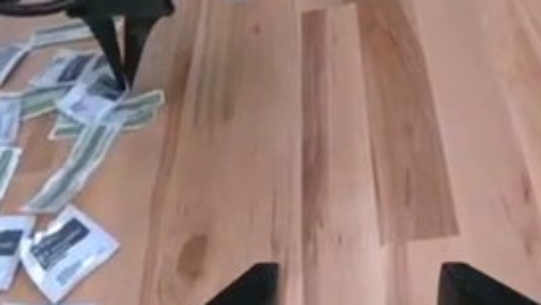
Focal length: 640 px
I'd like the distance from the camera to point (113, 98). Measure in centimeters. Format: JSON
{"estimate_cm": 49.5}
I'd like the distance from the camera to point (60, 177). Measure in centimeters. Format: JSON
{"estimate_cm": 45.0}
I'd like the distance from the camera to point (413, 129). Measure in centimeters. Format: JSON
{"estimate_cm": 40.2}
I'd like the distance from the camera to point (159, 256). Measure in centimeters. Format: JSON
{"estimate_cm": 38.3}
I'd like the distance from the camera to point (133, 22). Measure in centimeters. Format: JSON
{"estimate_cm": 45.1}
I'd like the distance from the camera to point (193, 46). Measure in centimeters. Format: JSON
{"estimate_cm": 51.8}
